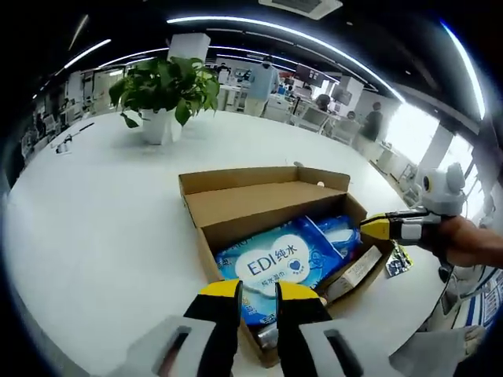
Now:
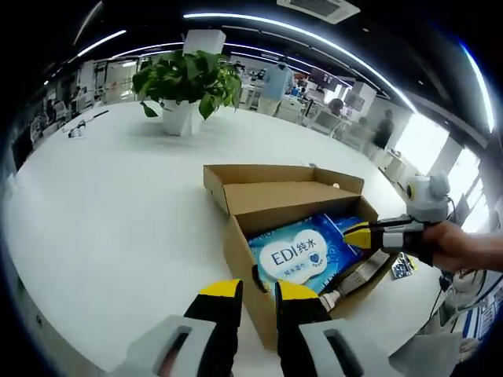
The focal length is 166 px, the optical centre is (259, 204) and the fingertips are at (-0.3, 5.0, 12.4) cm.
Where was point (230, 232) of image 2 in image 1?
[200, 244]
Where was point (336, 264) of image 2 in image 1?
[320, 270]
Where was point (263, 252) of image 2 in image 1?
[239, 262]
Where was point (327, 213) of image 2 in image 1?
[309, 215]
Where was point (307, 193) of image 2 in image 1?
[288, 195]
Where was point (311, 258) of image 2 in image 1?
[291, 266]
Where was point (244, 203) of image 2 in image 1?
[215, 212]
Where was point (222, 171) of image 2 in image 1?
[194, 180]
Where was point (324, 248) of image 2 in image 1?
[307, 253]
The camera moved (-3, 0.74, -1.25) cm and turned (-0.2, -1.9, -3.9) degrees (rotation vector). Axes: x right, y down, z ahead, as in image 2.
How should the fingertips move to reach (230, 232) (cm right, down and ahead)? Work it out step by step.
Match in image 1: (200, 244)
Lens distortion: too large to triangulate
Estimated depth ≈ 18.9 cm
Right of the camera = (x − centre x) × depth / focal length = (230 − 259) × 18.9 / 166 = -3.3 cm
Down from the camera = (y − centre y) × depth / focal length = (232 − 204) × 18.9 / 166 = 3.2 cm
From the fingertips = (right, down, depth) − fingertips = (-3.3, 3.2, 18.9) − (-0.3, 5.0, 12.4) = (-3.0, -1.8, 6.5) cm
Would closing now pinch that exact spot? no
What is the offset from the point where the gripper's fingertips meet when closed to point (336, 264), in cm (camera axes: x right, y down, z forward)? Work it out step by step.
Match in image 1: (320, 270)
Lens distortion: too large to triangulate
Estimated depth ≈ 22.1 cm
Right of the camera ≈ 11.8 cm
Down from the camera ≈ 9.1 cm
From the fingertips = (right, down, depth) − fingertips = (11.8, 9.1, 22.1) − (-0.3, 5.0, 12.4) = (12.1, 4.1, 9.7) cm
Would closing now pinch that exact spot? no
